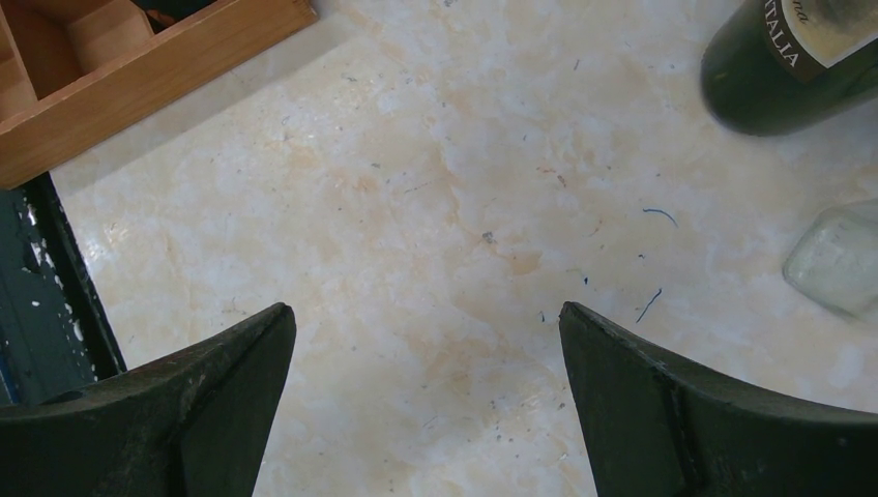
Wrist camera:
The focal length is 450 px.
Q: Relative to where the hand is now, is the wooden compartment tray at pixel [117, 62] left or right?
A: Left.
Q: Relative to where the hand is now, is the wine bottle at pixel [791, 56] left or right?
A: Right.
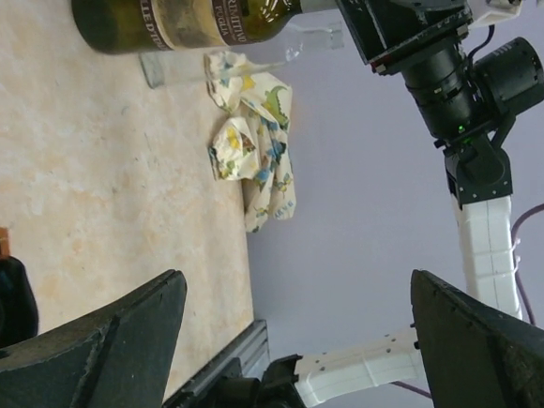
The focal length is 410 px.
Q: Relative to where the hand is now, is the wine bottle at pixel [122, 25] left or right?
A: Left.
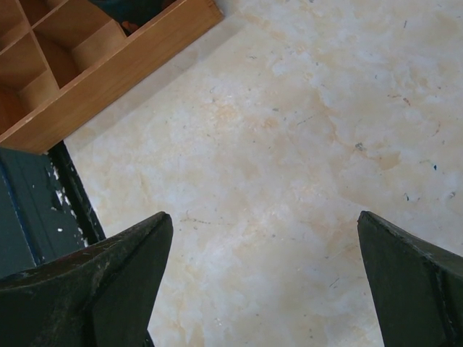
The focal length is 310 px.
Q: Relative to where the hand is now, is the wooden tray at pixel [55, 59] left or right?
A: Left.
